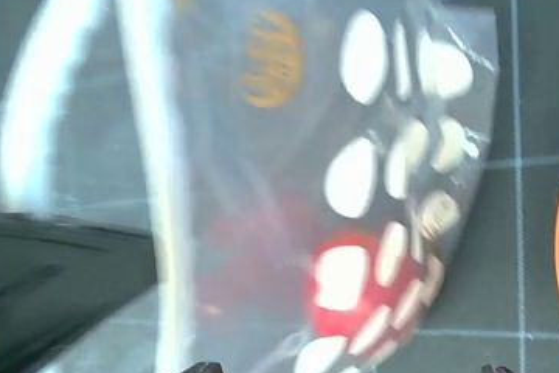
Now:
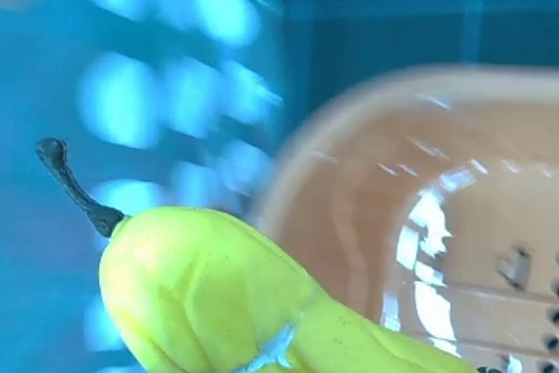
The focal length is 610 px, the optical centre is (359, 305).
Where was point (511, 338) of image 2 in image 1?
out of view
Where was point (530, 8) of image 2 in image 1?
out of view
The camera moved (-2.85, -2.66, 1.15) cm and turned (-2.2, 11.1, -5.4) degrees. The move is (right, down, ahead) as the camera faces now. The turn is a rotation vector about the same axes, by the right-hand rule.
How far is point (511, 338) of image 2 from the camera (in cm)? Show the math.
Same point in image 1: out of view, so can't triangulate
Depth by eye: about 35.5 cm
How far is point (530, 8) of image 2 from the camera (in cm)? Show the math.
Same point in image 1: out of view, so can't triangulate
Depth by eye: about 34.5 cm
